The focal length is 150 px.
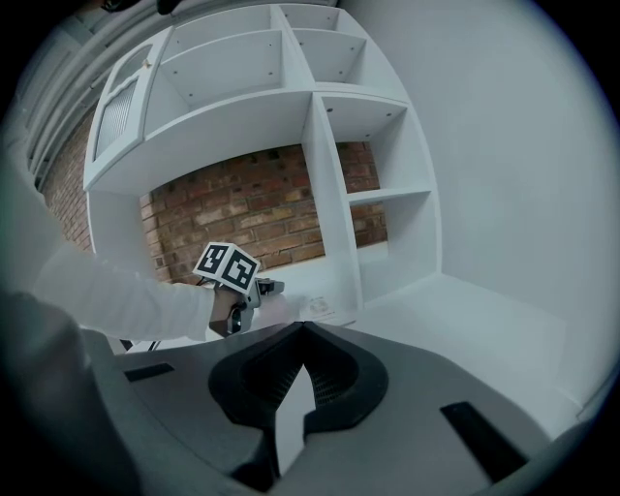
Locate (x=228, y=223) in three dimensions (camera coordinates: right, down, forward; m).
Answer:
(-0.318, -0.098, 0.524)

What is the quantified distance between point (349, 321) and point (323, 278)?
23.2 centimetres

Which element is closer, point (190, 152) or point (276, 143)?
point (190, 152)

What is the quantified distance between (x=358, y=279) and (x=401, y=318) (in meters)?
0.123

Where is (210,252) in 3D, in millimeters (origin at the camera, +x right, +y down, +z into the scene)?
(-167, 7, 221)

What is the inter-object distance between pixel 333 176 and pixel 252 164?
39.5 cm

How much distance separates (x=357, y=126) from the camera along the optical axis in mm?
365

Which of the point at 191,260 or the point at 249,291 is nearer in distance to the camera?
the point at 249,291

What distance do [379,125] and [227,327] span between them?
66.5 centimetres

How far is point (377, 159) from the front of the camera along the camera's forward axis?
0.469m

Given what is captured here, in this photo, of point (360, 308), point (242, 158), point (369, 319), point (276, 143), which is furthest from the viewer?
point (242, 158)

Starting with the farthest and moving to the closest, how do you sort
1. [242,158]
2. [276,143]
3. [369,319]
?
[242,158] > [276,143] > [369,319]

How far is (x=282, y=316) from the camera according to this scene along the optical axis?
36.4cm

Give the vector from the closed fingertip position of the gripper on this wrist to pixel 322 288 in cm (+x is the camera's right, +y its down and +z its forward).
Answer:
(4.7, 7.7, 35.8)

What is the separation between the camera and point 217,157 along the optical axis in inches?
15.47

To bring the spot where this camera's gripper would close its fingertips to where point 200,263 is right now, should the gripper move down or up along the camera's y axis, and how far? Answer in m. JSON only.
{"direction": "up", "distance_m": 0.027}

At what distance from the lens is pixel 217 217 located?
1.684ft

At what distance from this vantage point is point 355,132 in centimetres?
39.8

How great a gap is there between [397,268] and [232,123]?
2.168 ft

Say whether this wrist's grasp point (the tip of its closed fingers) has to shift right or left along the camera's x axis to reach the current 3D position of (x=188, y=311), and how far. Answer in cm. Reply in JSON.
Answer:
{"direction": "left", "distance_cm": 16.5}

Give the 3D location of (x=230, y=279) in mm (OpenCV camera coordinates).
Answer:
(-124, 48, 209)

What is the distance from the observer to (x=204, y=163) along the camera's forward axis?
0.396 metres

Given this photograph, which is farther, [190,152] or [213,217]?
[213,217]

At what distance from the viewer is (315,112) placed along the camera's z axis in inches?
10.13

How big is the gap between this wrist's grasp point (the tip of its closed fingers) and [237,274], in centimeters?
15.9

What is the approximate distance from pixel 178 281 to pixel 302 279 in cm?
56.3

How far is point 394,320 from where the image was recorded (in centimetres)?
25.9
